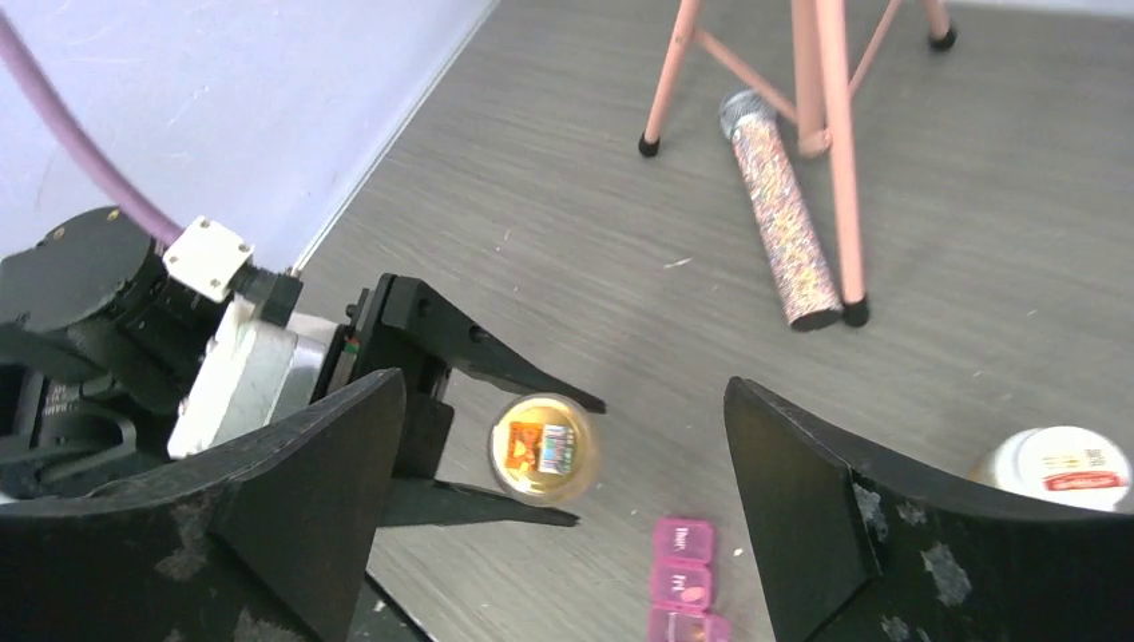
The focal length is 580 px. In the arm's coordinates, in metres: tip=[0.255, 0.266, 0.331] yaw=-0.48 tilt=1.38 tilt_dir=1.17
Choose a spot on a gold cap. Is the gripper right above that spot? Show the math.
Gold cap: pixel (540, 440)
Spot straight below the gripper: (731, 539)
Offset right in the picture ≈ -0.038 m
Offset up in the picture ≈ 0.010 m
Picture right, in the arm's axes = (cos(yaw), sin(yaw)) = (cos(-0.48), sin(-0.48)) = (0.887, -0.462)
Picture up, in the arm's axes = (-sin(yaw), cos(yaw)) = (0.462, 0.887)
Move = offset right · picture right + offset up · picture up = -0.038 · (0.887, -0.462) + 0.010 · (0.462, 0.887) = (-0.029, 0.026) m
Target = tip + move = (0.255, 0.266) + (-0.029, 0.026) = (0.226, 0.292) m
Length of the move = √((-0.029)² + 0.026²) = 0.039 m
Lined up (within 0.02 m)? 0.039 ≥ 0.02, so no
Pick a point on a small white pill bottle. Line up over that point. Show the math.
Small white pill bottle: pixel (1057, 464)
Spot straight below the gripper: (731, 539)
Offset right in the picture ≈ 0.168 m
Offset up in the picture ≈ 0.014 m
Picture right, in the arm's axes = (cos(yaw), sin(yaw)) = (cos(-0.48), sin(-0.48)) = (0.887, -0.462)
Picture up, in the arm's axes = (-sin(yaw), cos(yaw)) = (0.462, 0.887)
Move = offset right · picture right + offset up · picture up = 0.168 · (0.887, -0.462) + 0.014 · (0.462, 0.887) = (0.155, -0.065) m
Target = tip + move = (0.255, 0.266) + (0.155, -0.065) = (0.410, 0.201) m
Length of the move = √(0.155² + (-0.065)²) = 0.168 m
Already lined up (within 0.02 m)? 0.168 ≥ 0.02, so no
